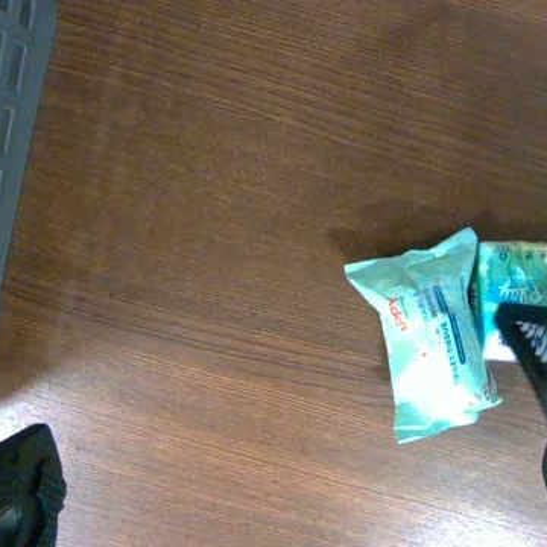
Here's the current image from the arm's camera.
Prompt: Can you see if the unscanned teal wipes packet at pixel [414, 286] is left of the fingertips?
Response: No

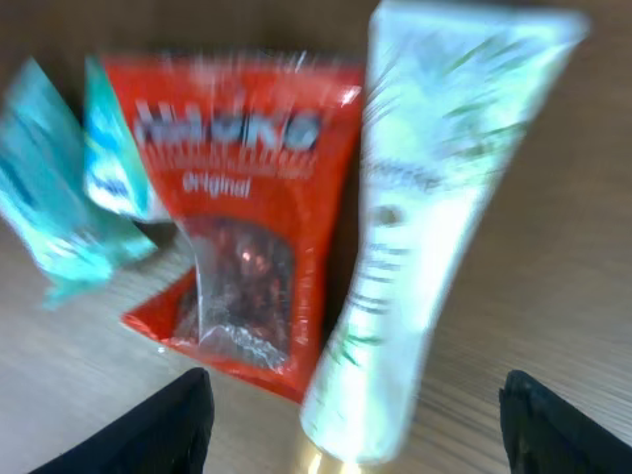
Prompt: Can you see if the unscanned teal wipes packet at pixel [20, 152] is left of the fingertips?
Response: Yes

